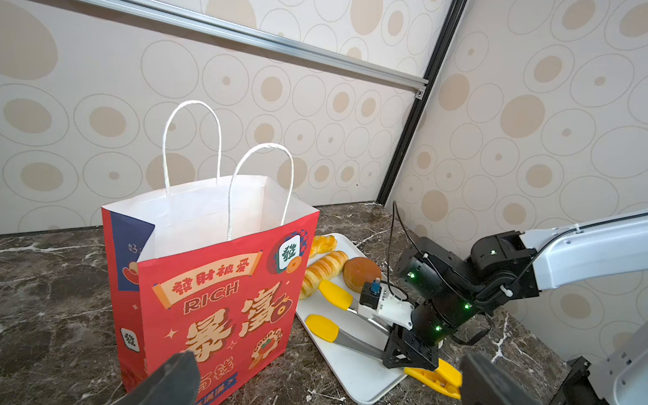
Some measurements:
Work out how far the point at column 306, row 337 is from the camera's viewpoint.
0.514 meters
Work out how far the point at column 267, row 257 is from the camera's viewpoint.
0.322 meters
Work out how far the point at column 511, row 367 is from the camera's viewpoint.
0.580 meters
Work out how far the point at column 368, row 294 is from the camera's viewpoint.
0.460 meters
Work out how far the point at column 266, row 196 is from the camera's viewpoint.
0.428 meters
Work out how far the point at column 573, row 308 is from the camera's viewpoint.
0.678 meters
